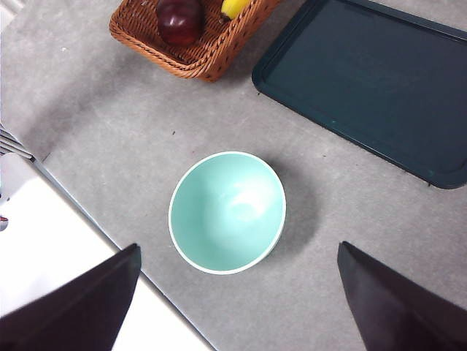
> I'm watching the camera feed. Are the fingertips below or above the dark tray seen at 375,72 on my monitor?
below
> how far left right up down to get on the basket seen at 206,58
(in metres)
left: 0.037; up: 0.059
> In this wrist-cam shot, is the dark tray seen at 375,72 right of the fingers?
yes
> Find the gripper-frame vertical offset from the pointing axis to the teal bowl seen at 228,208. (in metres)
down: 0.095
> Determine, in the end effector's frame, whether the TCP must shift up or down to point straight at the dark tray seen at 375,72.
up
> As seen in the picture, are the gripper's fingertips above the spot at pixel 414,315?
yes
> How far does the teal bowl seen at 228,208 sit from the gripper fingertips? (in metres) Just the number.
0.243
